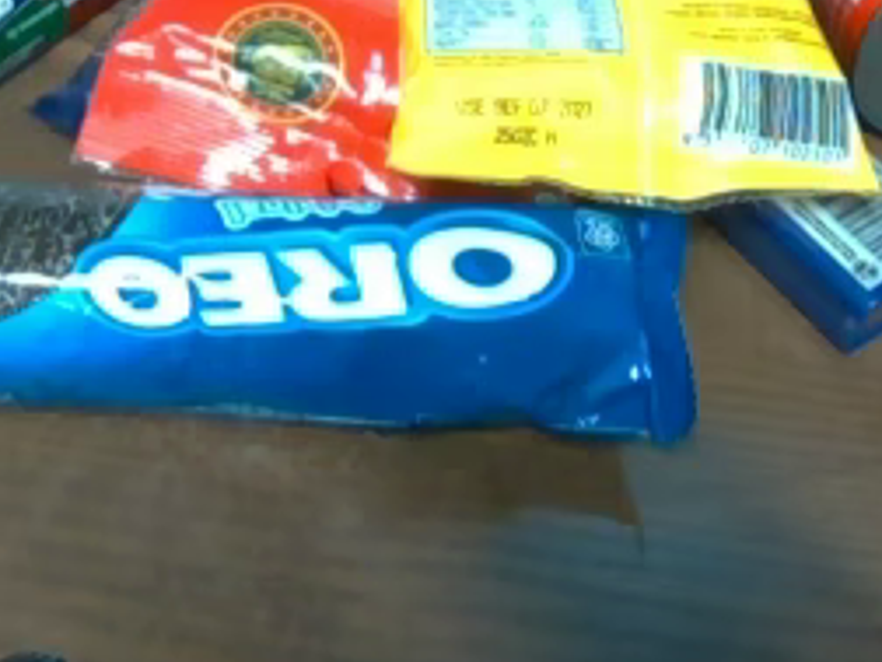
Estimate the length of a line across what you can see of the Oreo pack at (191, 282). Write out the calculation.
Physical span ≈ 4.1 cm
Opposite edges: (190, 408), (193, 194)
Apparent span = √((193 − 190)² + (408 − 194)²) = 214 px
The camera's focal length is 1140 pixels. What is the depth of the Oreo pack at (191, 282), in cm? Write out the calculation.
Depth = focal length × physical span ÷ apparent span = 1140 × 4.1 ÷ 214 = 21.8 cm
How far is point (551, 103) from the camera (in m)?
0.239
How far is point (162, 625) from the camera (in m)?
0.211
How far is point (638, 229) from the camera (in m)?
0.241
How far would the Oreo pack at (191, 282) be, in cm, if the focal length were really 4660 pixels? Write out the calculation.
Depth = focal length × physical span ÷ apparent span = 4660 × 4.1 ÷ 214 = 89.3 cm
